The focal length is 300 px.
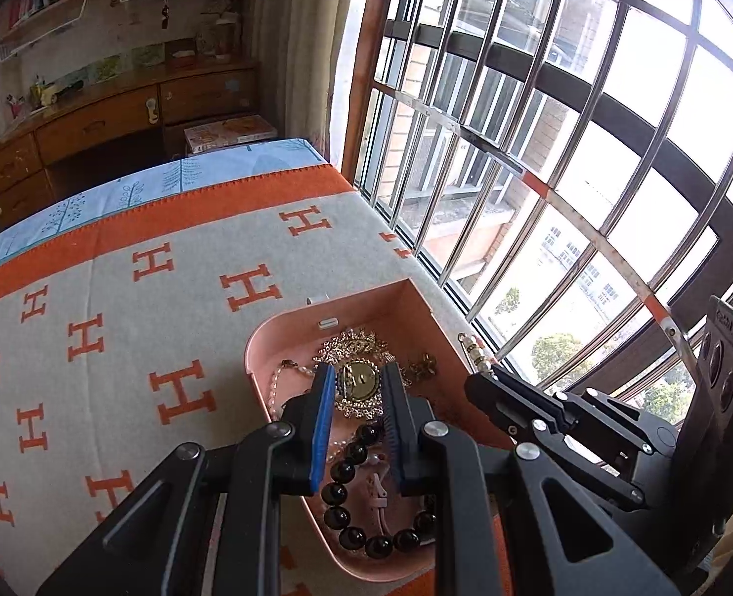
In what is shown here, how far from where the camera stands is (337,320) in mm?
221

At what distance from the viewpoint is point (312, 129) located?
602 mm

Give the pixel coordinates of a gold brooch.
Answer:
[356, 378]

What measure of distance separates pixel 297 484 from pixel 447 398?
17.2cm

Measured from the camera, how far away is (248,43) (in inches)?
32.31

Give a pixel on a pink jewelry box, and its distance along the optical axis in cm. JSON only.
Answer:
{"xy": [406, 304], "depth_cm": 23.8}

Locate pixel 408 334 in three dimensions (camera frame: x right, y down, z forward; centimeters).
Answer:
(3.4, 3.0, 24.4)

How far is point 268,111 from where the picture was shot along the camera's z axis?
2.719ft

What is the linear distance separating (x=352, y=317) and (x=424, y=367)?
6.7 cm

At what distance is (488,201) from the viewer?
56.8 cm

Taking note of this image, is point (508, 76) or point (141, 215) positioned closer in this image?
point (141, 215)

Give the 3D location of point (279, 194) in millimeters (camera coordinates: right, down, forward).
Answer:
(-109, -129, 351)

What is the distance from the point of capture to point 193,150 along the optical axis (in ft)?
1.984

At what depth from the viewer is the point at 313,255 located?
0.970ft

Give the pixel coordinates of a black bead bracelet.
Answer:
(366, 531)

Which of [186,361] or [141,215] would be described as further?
[141,215]

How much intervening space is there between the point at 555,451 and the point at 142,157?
3.939 feet

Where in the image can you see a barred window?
(539,151)

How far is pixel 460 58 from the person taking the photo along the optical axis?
0.473 meters

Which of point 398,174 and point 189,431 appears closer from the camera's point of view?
point 189,431

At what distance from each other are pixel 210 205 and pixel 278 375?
23.5 cm
